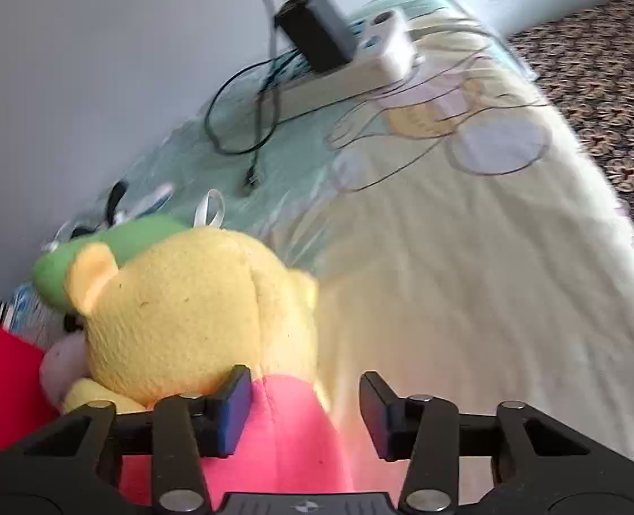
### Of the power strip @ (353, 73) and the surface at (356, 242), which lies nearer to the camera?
Comparing the power strip @ (353, 73) with the surface at (356, 242), the nearer to the camera is the surface at (356, 242).

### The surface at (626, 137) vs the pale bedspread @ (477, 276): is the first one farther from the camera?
yes

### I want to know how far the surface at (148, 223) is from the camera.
In camera coordinates, the surface at (148, 223) has a depth of 295 millimeters.

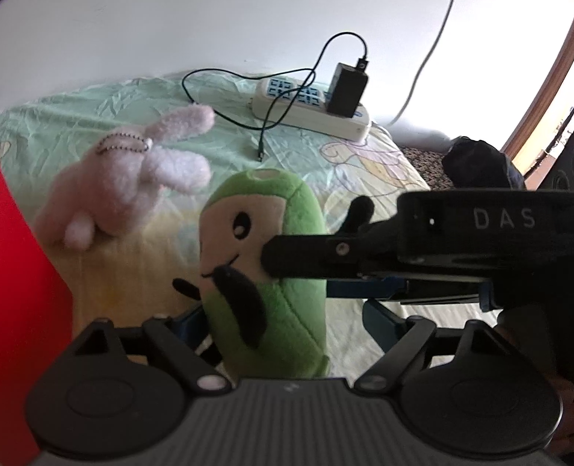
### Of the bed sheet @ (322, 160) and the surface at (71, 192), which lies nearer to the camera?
Comparing the bed sheet @ (322, 160) with the surface at (71, 192), the nearer to the camera is the surface at (71, 192).

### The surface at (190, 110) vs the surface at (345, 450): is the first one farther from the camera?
yes

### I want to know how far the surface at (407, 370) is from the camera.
In camera coordinates, the surface at (407, 370) has a depth of 63 millimeters.

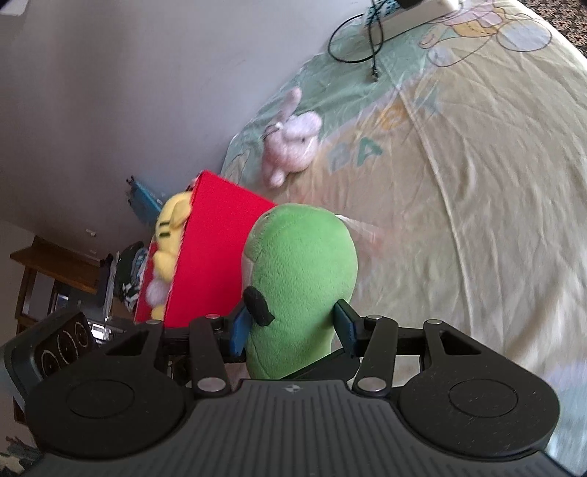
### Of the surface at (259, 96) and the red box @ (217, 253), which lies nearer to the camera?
Comparing the surface at (259, 96) with the red box @ (217, 253), the nearer to the camera is the red box @ (217, 253).

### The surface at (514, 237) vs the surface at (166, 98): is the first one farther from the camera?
no

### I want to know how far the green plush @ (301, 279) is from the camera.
In camera coordinates, the green plush @ (301, 279) has a depth of 125 millimeters.

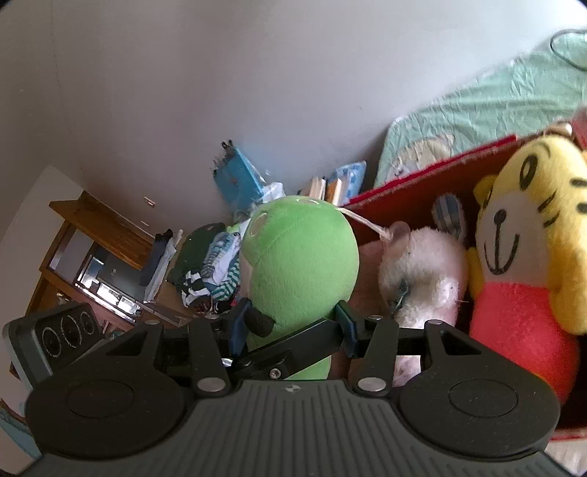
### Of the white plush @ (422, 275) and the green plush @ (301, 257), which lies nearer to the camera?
Comparing the white plush @ (422, 275) with the green plush @ (301, 257), the nearer to the camera is the green plush.

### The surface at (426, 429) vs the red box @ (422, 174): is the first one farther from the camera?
no

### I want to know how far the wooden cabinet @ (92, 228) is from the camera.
In camera coordinates, the wooden cabinet @ (92, 228) has a depth of 1556 millimeters.

